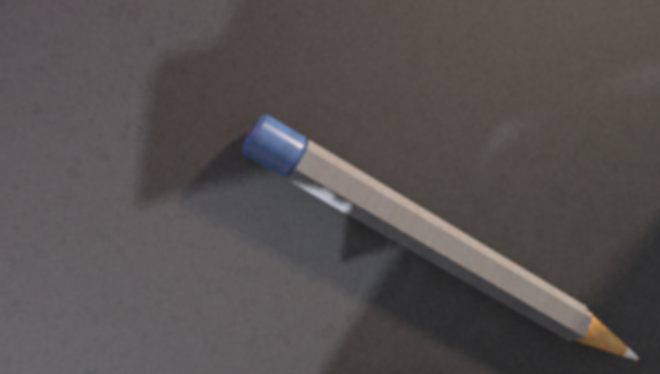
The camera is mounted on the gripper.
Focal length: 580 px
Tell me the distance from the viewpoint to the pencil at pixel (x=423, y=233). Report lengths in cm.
Around 12.5cm.
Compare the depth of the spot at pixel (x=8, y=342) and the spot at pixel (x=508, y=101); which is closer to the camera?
The spot at pixel (x=8, y=342).
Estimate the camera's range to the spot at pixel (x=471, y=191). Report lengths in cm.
Around 13.7cm.
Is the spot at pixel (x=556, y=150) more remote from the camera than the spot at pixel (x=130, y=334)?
Yes.
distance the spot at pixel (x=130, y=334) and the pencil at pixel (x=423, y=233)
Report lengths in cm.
Around 6.4cm.
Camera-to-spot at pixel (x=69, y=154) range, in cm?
Around 11.7cm.
